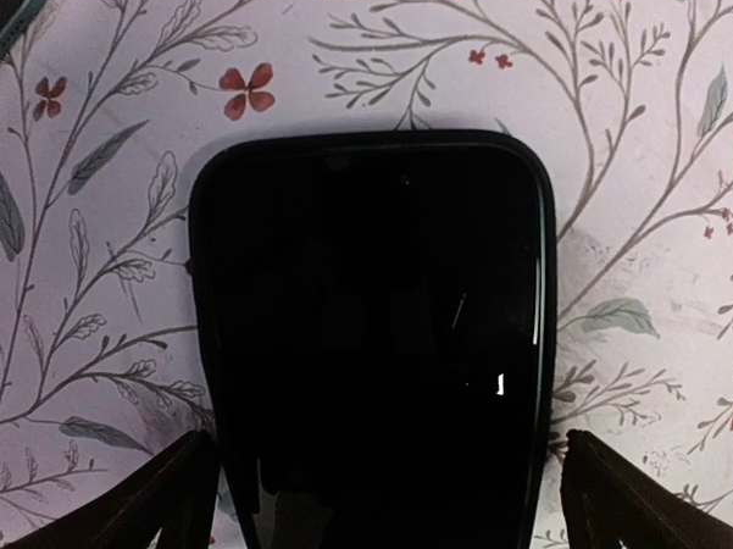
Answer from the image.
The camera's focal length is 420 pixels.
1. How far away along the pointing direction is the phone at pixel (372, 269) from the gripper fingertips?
0.4 inches
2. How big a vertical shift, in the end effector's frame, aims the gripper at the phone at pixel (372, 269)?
1.9 inches up
